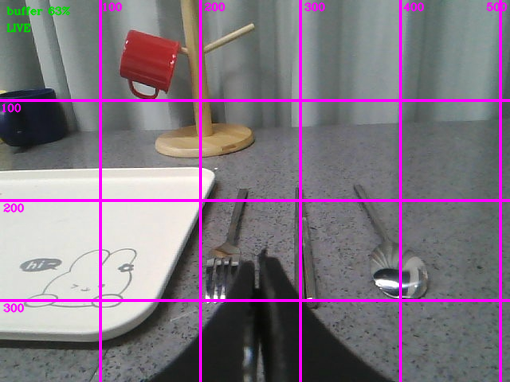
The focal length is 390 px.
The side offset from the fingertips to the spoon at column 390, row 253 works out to 9.9 cm to the right.
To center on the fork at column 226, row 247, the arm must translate left.
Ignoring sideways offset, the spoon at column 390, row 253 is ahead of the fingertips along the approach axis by 16.2 cm.
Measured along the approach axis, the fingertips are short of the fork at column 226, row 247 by 15.9 cm.
